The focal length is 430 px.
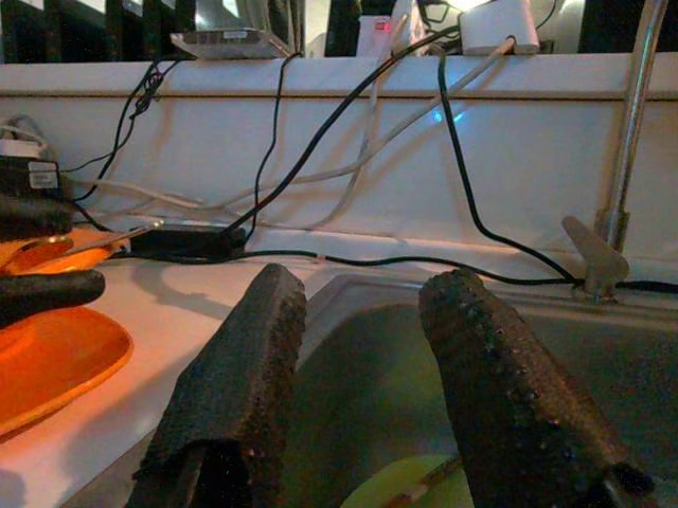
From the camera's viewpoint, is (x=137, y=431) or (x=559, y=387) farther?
(x=137, y=431)

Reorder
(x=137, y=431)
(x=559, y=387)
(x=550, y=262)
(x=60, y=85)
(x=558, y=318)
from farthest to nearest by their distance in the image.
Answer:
(x=60, y=85) > (x=550, y=262) > (x=558, y=318) > (x=137, y=431) > (x=559, y=387)

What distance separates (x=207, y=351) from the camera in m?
0.070

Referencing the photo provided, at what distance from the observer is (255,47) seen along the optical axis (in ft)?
1.535

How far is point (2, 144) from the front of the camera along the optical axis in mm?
537

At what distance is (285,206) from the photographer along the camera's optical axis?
1.757ft

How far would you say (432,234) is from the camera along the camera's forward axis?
1.635 ft

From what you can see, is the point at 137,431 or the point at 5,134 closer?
the point at 137,431

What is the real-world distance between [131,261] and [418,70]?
38.5 cm

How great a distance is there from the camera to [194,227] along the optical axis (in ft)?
1.791

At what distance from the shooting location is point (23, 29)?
2.148 feet

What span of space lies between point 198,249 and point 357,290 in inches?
8.36

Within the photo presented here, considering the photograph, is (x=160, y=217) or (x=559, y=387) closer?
(x=559, y=387)

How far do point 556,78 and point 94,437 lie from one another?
18.79 inches

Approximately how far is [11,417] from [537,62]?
49.1cm

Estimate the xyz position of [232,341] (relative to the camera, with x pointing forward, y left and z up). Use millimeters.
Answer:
(70, 17, -15)

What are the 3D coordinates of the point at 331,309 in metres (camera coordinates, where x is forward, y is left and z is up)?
(0.364, 0.007, -0.052)

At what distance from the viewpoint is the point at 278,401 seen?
0.067 metres

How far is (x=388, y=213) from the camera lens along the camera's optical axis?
1.664 feet

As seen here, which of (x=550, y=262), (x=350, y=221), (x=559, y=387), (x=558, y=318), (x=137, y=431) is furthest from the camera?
(x=350, y=221)

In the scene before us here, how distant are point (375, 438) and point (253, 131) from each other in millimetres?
370

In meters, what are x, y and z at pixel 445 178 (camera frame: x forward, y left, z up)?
(0.480, -0.120, 0.079)

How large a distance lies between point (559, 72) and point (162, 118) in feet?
1.542
